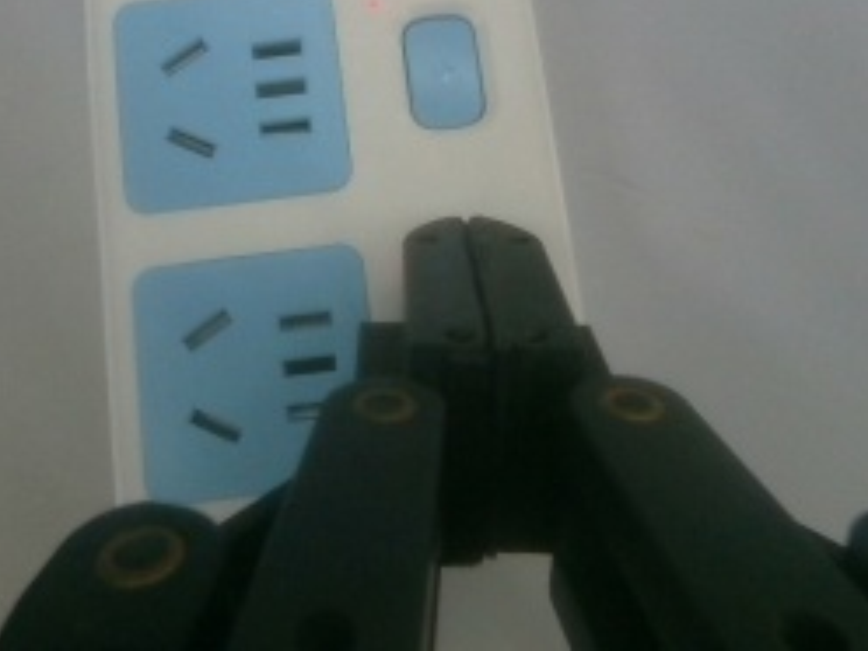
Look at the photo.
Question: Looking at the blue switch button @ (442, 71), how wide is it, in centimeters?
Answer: Approximately 1.1 centimeters

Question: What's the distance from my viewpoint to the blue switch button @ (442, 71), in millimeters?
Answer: Approximately 117 millimeters

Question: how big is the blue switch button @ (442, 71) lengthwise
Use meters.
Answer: Approximately 0.018 meters

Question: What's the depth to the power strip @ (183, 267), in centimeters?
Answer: Approximately 11.2 centimeters

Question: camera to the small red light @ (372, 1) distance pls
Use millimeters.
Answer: Approximately 119 millimeters

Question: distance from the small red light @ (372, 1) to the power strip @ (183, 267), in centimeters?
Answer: Approximately 5.0 centimeters

